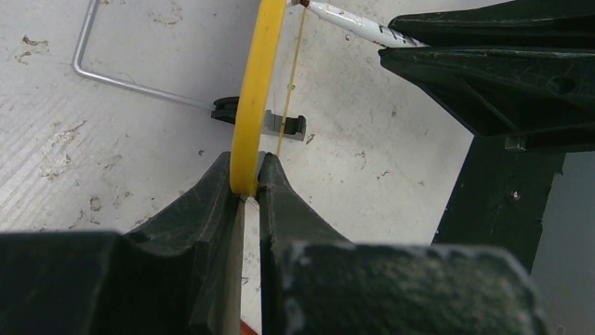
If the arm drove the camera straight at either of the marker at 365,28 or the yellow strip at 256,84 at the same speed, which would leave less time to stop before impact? the yellow strip
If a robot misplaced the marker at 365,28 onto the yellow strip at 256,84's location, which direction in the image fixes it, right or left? right
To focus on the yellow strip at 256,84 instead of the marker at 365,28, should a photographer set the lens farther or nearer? nearer
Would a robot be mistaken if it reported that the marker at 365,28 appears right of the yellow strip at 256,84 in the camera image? no
